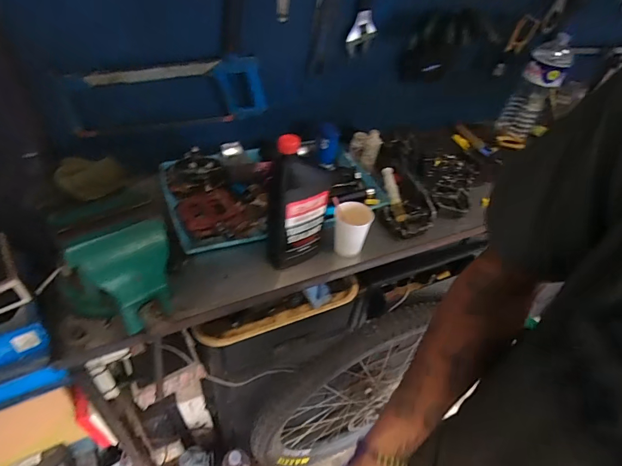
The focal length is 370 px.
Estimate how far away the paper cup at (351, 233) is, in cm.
73.3
